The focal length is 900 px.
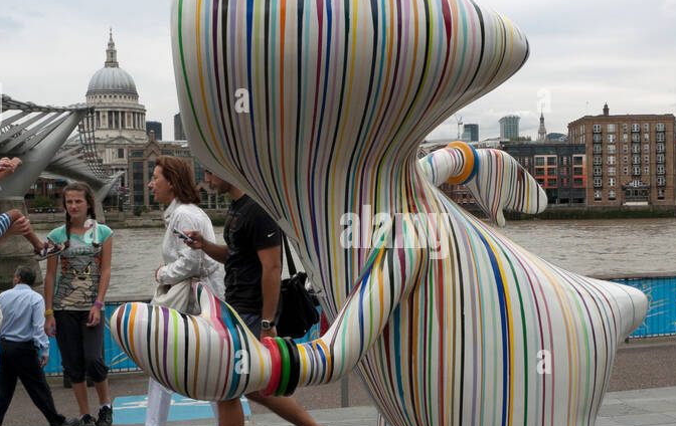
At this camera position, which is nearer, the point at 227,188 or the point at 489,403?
the point at 489,403

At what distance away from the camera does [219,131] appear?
90.0 inches

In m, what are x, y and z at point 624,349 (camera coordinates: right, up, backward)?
(3.36, -1.59, -10.34)

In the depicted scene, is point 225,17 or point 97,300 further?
point 97,300

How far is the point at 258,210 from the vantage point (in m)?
4.35

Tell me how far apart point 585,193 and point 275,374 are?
73935 millimetres

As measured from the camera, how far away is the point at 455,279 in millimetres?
2543

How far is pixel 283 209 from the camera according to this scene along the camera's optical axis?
2.54 m

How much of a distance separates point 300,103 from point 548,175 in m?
74.8

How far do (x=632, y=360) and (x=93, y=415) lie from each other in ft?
19.3

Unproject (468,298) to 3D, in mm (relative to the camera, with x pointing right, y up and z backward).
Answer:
(370, -243, -2533)

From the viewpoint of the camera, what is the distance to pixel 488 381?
251 centimetres

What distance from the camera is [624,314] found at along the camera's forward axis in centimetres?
278

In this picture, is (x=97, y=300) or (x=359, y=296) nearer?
(x=359, y=296)

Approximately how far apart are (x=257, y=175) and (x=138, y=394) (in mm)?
5885

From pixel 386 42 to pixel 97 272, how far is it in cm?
404

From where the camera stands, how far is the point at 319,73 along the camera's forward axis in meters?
2.21

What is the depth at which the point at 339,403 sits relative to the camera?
7290 millimetres

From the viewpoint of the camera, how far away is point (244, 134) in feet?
7.56

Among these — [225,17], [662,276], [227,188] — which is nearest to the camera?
[225,17]

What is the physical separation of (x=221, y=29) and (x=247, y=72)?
0.38 feet

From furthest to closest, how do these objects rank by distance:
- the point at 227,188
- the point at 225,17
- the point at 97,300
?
the point at 97,300, the point at 227,188, the point at 225,17

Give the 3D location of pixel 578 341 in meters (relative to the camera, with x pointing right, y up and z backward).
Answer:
(0.71, -0.38, -2.61)
